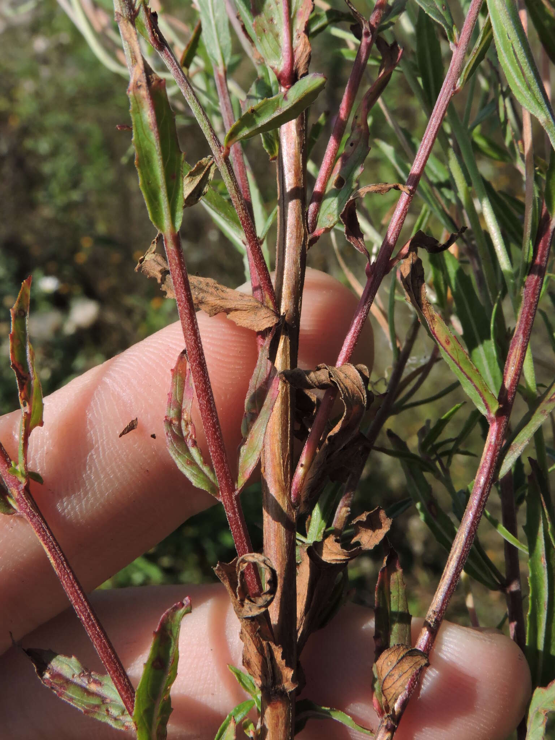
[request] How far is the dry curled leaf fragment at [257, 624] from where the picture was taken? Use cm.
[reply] 12.0 centimeters
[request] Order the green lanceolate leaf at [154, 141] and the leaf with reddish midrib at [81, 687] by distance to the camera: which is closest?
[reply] the green lanceolate leaf
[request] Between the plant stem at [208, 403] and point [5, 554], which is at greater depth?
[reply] point [5, 554]
